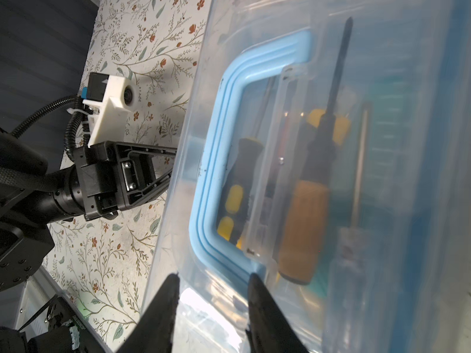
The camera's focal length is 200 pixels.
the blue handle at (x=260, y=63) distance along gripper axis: 7 centimetres
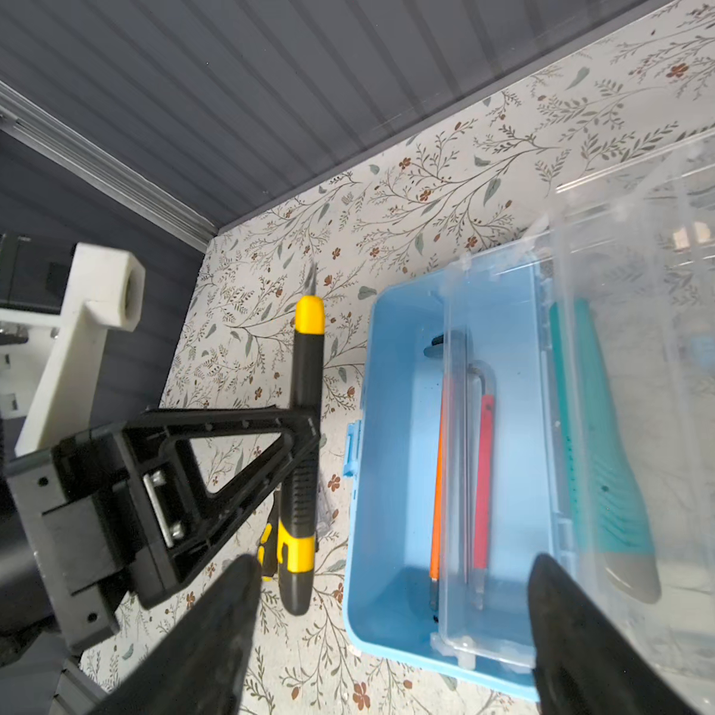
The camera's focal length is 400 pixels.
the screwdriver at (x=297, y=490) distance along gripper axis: 8 centimetres
